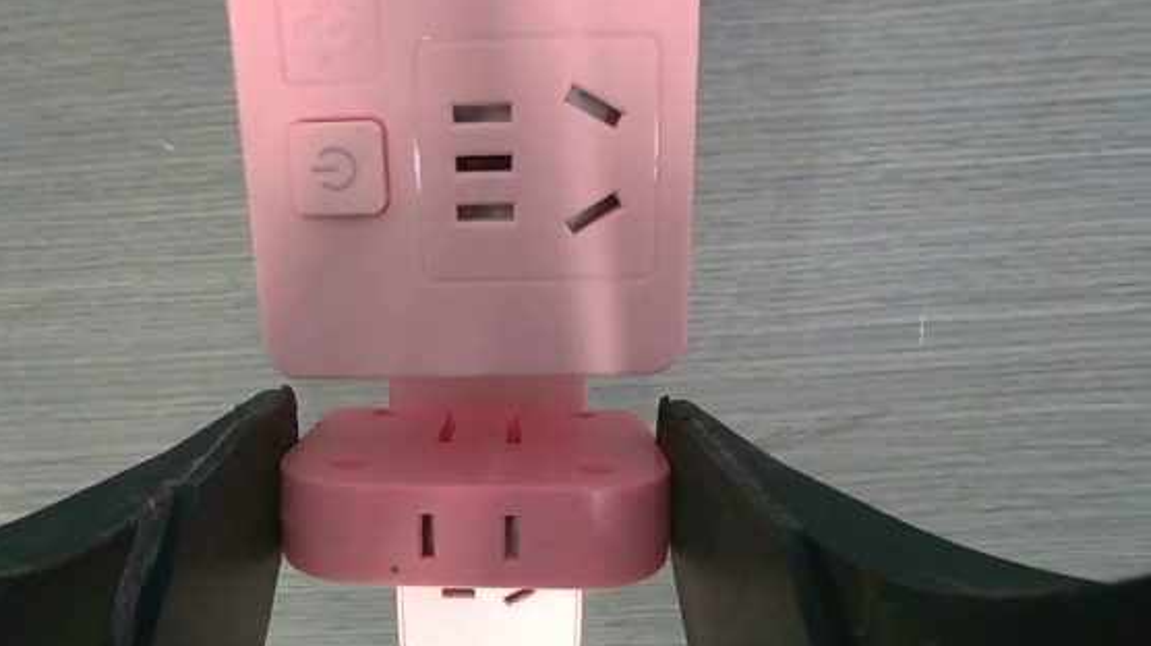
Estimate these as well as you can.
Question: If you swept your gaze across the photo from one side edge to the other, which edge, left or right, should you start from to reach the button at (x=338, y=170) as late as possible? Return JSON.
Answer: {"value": "right"}

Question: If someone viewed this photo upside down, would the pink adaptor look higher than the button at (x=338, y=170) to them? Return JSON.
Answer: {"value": "yes"}

